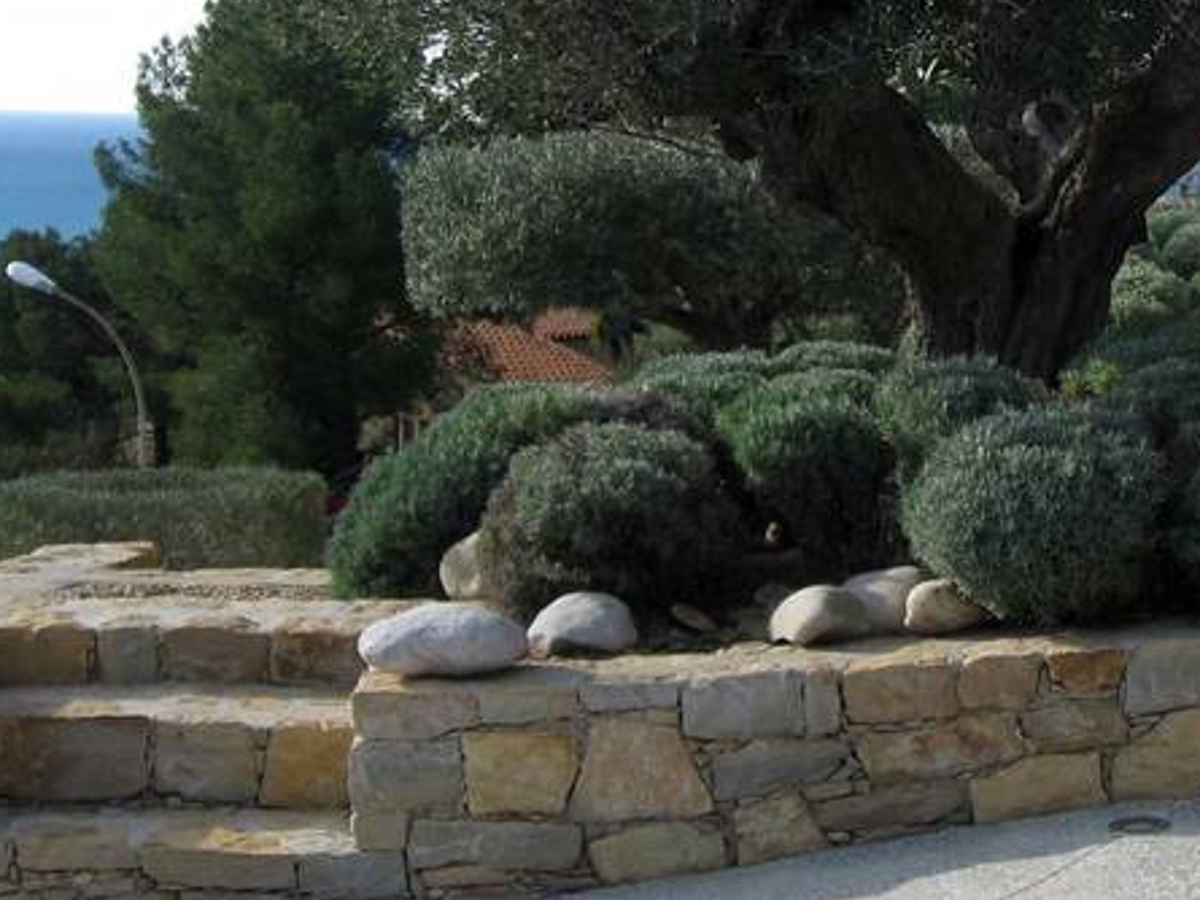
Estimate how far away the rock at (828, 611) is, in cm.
669.5
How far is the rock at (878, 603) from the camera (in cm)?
688.3
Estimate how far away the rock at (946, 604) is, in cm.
677.3
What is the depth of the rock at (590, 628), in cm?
675.8
